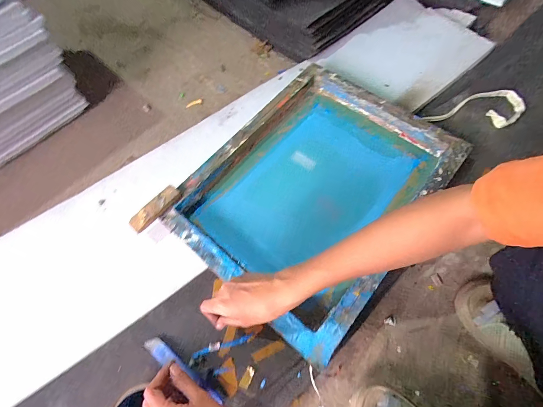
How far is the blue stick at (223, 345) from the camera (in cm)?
44.1
